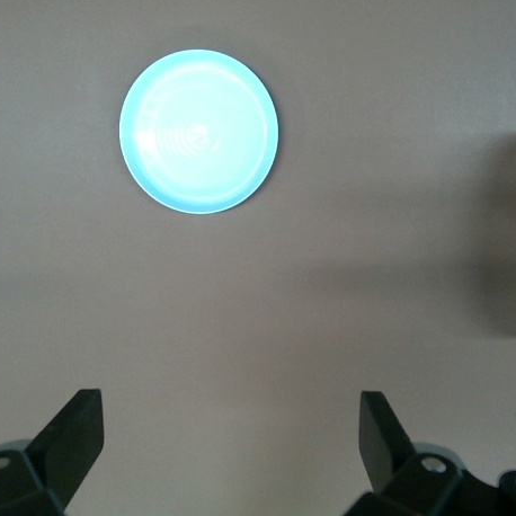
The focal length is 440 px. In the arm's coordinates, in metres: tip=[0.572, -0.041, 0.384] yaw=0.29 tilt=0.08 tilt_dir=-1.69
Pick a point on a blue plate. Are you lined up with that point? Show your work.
Blue plate: at (198, 121)
Where the gripper would land: (259, 250)
Error right in the image ≈ -0.069 m
Error up in the image ≈ 0.157 m
Image right, in the arm's axes = (cos(yaw), sin(yaw)) = (cos(0.29), sin(0.29)) = (0.958, 0.286)
Image up, in the arm's axes = (-sin(yaw), cos(yaw)) = (-0.286, 0.958)
Move = error right × image right + error up × image up = -0.069 × (0.958, 0.286) + 0.157 × (-0.286, 0.958) = (-0.111, 0.131) m
Goal = tip + move = (0.572, -0.041) + (-0.111, 0.131) = (0.461, 0.090) m
Distance to move = √((-0.111)² + 0.131²) = 0.172 m
Lined up (within 0.02 m)? 0.172 ≥ 0.02, so no
